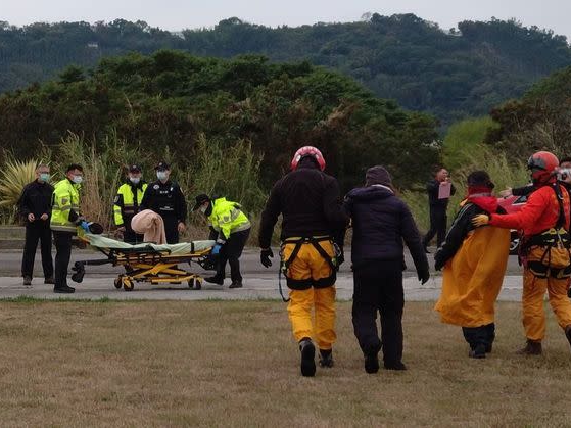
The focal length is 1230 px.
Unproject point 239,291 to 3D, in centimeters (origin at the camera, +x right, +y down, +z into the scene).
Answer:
(-59, 100, 1591)

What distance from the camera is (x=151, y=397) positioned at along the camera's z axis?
848 centimetres

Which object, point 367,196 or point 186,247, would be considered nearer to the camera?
point 367,196

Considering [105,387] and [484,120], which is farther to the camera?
[484,120]

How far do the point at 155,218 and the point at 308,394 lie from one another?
8.25m

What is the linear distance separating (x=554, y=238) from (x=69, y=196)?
7289 mm

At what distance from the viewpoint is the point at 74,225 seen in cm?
1551

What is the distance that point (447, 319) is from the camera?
10280mm

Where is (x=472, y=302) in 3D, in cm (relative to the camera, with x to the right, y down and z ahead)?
(154, 73, 1019)

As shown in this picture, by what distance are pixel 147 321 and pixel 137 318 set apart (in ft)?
0.90

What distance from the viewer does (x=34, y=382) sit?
9042 mm

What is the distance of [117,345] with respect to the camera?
10869 mm

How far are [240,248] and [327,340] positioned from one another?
6.38m

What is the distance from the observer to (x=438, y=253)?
10350 millimetres

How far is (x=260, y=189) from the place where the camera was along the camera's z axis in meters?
26.8

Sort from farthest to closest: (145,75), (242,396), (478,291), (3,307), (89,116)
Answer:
(145,75) > (89,116) > (3,307) > (478,291) > (242,396)

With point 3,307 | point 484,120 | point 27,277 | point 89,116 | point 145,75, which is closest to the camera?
point 3,307

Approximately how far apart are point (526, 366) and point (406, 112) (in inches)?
2111

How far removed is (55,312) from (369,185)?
4.71 meters

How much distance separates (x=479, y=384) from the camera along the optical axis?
9.07 m

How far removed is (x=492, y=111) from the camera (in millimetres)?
49387

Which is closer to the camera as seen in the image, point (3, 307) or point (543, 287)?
point (543, 287)

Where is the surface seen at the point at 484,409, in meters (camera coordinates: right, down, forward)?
(1.31, 1.28, 8.12)
